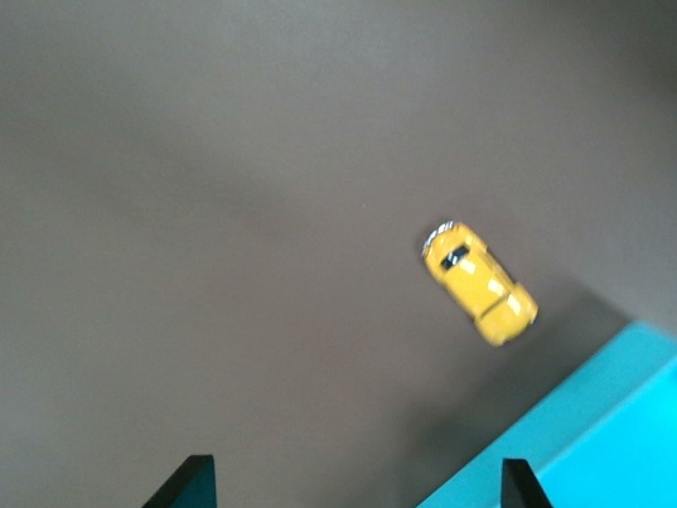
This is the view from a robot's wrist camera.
The width across the small yellow car at (499, 305) works out to 1.8 inches.
The maximum extent of the small yellow car at (499, 305) is roughly 4.4 inches.
